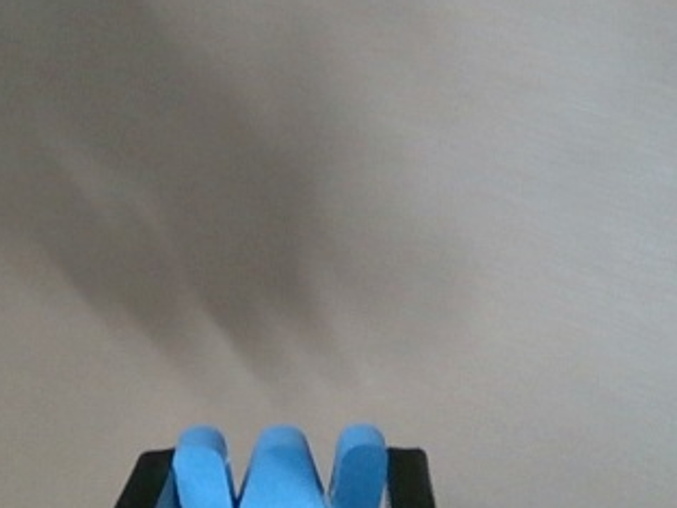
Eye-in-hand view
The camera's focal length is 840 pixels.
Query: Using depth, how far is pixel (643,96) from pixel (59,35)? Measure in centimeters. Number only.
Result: 13.8
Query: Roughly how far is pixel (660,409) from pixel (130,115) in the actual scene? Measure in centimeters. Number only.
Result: 15.2
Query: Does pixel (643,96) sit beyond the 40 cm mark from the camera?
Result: No.
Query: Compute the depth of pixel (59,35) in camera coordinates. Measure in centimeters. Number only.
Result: 19.5
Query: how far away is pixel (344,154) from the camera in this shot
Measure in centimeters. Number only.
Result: 20.1
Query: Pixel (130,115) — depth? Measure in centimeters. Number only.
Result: 20.0
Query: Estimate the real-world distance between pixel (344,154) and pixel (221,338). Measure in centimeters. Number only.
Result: 5.8
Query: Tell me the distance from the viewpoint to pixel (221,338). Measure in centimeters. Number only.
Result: 21.7
